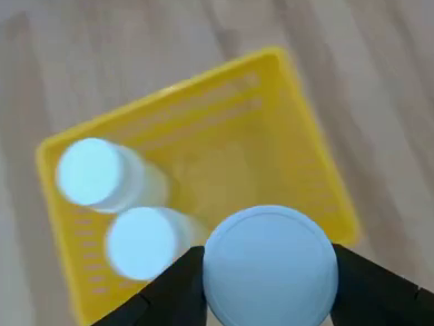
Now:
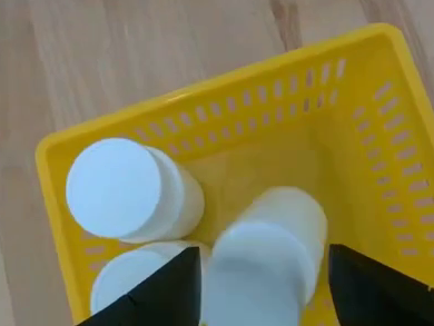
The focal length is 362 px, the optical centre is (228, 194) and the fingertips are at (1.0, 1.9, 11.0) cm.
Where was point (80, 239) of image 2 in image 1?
[72, 213]
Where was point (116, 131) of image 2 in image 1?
[91, 134]
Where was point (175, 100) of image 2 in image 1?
[131, 109]
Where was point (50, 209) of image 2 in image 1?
[47, 191]
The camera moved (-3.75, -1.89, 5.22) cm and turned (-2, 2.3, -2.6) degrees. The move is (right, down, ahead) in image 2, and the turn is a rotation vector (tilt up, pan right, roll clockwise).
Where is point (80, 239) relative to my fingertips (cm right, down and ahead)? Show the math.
In image 1: (72, 213)
Lens distortion: small
With the camera's turn undone = (72, 213) rotated by (2, -2.3, 2.6) degrees = (54, 193)
Shift in y = 193 - 239 = -46 px
Pixels from centre = 193 - 194 = -1 px
Depth = (focal length * move down - pixels from centre * move ahead) / shift = (362 * (-1.89) - (-1) * 5.22) / (-46) = (-684.18 - (-5.22)) / (-46) = -678.96 / (-46) = 14.8 cm
Right of the camera = (x - centre x) * depth / focal length = (80 - 228) * 14.8 / 362 = -6.1 cm
Down from the camera = (y - centre y) * depth / focal length = (239 - 194) * 14.8 / 362 = 1.8 cm
Offset = (right, down, depth) - fingertips = (-6.1, 1.8, 14.8) - (1.0, 1.9, 11.0) = (-7.1, -0.1, 3.8) cm
Between the fingers? no
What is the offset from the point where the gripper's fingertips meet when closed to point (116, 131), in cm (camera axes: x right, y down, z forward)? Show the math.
In image 1: (91, 134)
Lens distortion: small
With the camera's turn undone = (91, 134) rotated by (2, -2.3, 2.6) degrees = (76, 113)
Shift in x = 76 - 116 = -40 px
Pixels from centre = 76 - 228 = -152 px
Depth = (focal length * move right - pixels from centre * move ahead) / shift = (362 * (-3.75) - (-152) * 5.22) / (-40) = (-1357.5 - (-793.44)) / (-40) = -564.06 / (-40) = 14.1 cm
Right of the camera = (x - centre x) * depth / focal length = (116 - 228) * 14.1 / 362 = -4.4 cm
Down from the camera = (y - centre y) * depth / focal length = (131 - 194) * 14.1 / 362 = -2.5 cm
Offset = (right, down, depth) - fingertips = (-4.4, -2.5, 14.1) - (1.0, 1.9, 11.0) = (-5.4, -4.4, 3.1) cm
Between the fingers? no
